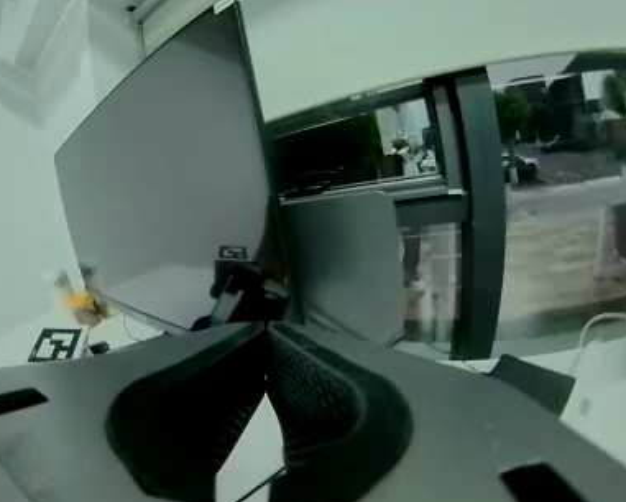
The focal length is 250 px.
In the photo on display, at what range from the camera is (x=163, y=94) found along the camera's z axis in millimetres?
195

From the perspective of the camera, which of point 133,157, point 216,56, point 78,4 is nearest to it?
point 216,56

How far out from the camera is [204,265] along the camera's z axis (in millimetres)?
248

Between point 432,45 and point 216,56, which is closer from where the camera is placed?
point 216,56

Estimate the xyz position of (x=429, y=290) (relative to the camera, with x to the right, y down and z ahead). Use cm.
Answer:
(31.8, 11.3, 67.8)

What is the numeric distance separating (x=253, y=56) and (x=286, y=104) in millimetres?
164

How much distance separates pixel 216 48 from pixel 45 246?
1.450 metres

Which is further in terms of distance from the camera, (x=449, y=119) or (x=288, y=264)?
(x=449, y=119)

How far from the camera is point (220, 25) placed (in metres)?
0.149

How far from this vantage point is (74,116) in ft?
1.884

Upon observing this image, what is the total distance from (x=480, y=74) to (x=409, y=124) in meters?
0.222

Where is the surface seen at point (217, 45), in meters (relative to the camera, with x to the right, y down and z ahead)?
(-0.077, -0.177, 0.158)

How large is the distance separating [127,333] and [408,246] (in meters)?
0.739

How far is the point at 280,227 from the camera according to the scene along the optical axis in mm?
202

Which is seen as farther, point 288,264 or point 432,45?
point 432,45

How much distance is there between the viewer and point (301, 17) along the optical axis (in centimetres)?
42.5

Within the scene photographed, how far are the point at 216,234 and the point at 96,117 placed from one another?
0.987 feet

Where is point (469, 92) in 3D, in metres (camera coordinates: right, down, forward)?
(0.340, -0.306, 0.423)

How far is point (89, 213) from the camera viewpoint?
34.8 centimetres

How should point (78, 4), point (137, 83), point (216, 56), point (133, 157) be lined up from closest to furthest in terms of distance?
1. point (216, 56)
2. point (137, 83)
3. point (133, 157)
4. point (78, 4)

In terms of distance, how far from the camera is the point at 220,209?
216mm

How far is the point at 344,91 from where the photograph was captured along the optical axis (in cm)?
47.8

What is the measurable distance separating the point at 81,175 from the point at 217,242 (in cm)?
37.0
